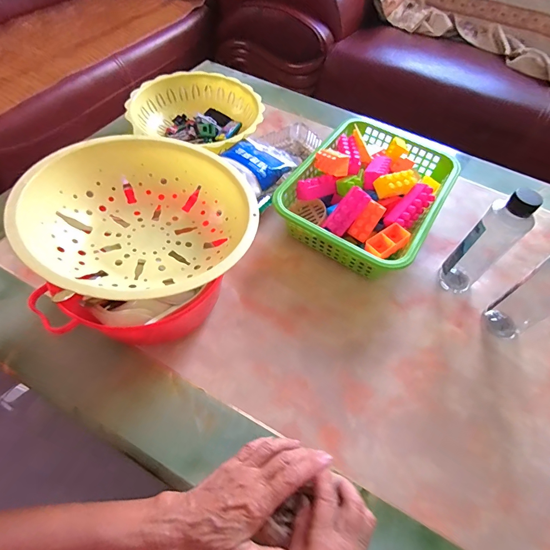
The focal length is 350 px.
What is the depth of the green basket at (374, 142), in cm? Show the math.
Edges: (280, 184), (416, 256)
Real span ≈ 25.5 cm
Apparent span = √((416 − 280)² + (256 − 184)²) = 154 px
Depth = focal length × real span / apparent span = 350 × 25.5 / 154 = 58.0 cm
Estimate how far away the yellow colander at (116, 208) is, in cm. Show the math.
Edges: (3, 217), (258, 217)
Real span ≈ 30.2 cm
Apparent span = 258 − 3 = 255 px
Depth = focal length × real span / apparent span = 350 × 30.2 / 255 = 41.5 cm
